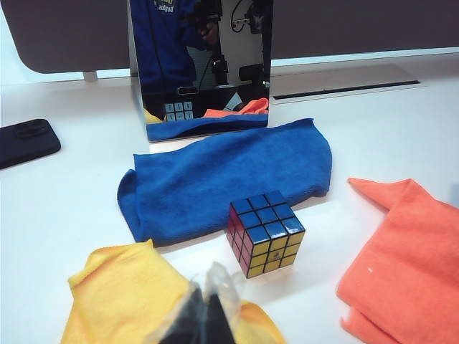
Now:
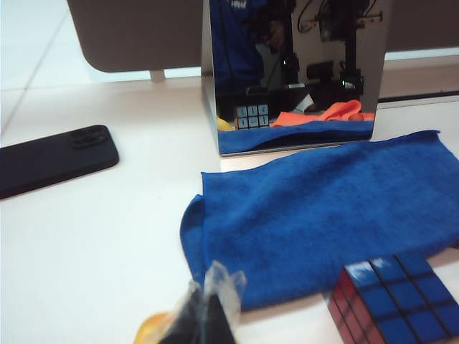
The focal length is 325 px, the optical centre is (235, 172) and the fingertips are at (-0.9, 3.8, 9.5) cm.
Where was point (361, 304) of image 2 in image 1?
[239, 223]
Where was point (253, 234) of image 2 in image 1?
[174, 194]
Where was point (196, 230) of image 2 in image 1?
[130, 195]
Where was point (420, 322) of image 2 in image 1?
[272, 227]
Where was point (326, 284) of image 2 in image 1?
[225, 221]
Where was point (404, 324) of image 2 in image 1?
[262, 229]
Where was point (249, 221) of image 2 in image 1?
[172, 186]
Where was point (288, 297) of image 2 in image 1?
[198, 231]
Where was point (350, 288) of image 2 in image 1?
[235, 216]
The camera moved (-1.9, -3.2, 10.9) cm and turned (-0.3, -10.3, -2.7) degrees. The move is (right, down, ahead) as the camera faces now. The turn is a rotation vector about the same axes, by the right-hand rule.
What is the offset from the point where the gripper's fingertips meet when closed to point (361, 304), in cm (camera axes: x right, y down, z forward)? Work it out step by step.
In image 1: (239, 223)
Lens distortion: small
Corrected for the turn = (239, 223) rotated by (0.3, 10.3, 2.7) degrees = (296, 224)
Shift in y = 224 - 304 = -80 px
Pixels from centre = 224 - 172 = 52 px
Depth = (focal length × move down - pixels from centre × move ahead) / shift = (325 × (-3.2) - 52 × 10.9) / (-80) = (-1040 - 566.8) / (-80) = -1606.8 / (-80) = 20.1 cm
Right of the camera = (x - centre x) × depth / focal length = (361 - 235) × 20.1 / 325 = 7.8 cm
Down from the camera = (y - centre y) × depth / focal length = (304 - 172) × 20.1 / 325 = 8.2 cm
Offset = (right, down, depth) - fingertips = (7.8, 8.2, 20.1) - (-0.9, 3.8, 9.5) = (8.7, 4.4, 10.6) cm
If I closed now, would that point be between the fingertips? no
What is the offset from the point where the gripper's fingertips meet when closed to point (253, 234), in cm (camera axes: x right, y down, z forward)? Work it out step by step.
In image 1: (174, 194)
Lens distortion: small
Corrected for the turn = (174, 194) rotated by (0.3, 10.3, 2.7) degrees = (232, 190)
Shift in y = 190 - 234 = -44 px
Pixels from centre = 190 - 172 = 18 px
Depth = (focal length × move down - pixels from centre × move ahead) / shift = (325 × (-3.2) - 18 × 10.9) / (-44) = (-1040 - 196.2) / (-44) = -1236.2 / (-44) = 28.1 cm
Right of the camera = (x - centre x) × depth / focal length = (253 - 235) × 28.1 / 325 = 1.6 cm
Down from the camera = (y - centre y) × depth / focal length = (234 - 172) × 28.1 / 325 = 5.4 cm
Offset = (right, down, depth) - fingertips = (1.6, 5.4, 28.1) - (-0.9, 3.8, 9.5) = (2.5, 1.6, 18.6) cm
If I closed now, would that point be between the fingertips? no
